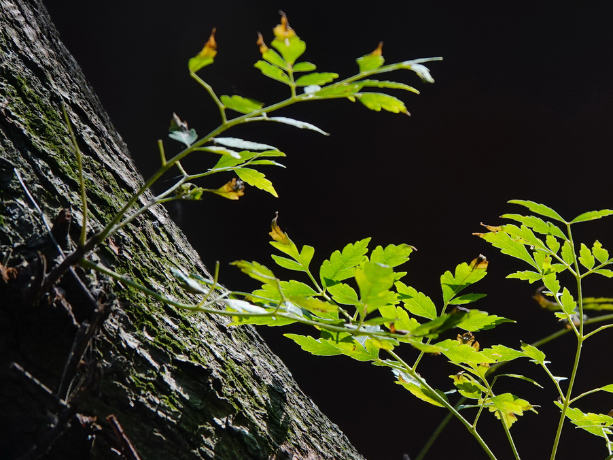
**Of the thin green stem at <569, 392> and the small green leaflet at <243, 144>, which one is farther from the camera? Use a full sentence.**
Between the small green leaflet at <243, 144> and the thin green stem at <569, 392>, the more distant from the lens is the thin green stem.

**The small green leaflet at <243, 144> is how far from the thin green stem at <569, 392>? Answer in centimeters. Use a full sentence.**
The segment joining the thin green stem at <569, 392> and the small green leaflet at <243, 144> has a length of 20.3 cm.

